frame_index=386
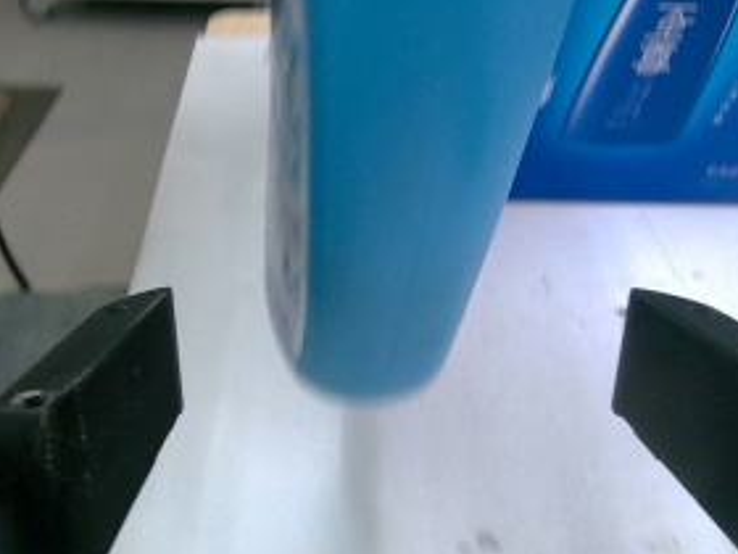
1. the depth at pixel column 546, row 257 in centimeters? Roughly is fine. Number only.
33
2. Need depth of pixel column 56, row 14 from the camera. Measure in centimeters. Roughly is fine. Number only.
185
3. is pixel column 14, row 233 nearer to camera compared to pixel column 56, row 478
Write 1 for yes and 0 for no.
0
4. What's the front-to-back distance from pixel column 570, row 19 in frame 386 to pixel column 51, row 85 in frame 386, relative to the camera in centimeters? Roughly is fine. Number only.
131
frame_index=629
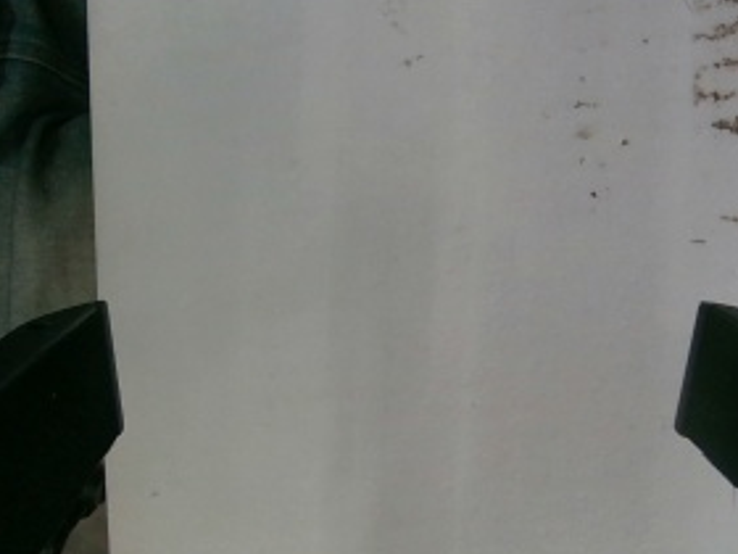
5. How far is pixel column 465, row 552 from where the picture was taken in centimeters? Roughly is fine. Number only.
21
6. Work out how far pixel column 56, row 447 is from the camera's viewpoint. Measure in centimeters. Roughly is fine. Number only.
7
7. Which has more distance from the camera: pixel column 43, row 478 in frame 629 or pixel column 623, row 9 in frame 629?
pixel column 623, row 9 in frame 629
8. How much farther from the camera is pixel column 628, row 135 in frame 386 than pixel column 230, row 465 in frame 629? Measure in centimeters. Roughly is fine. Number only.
11
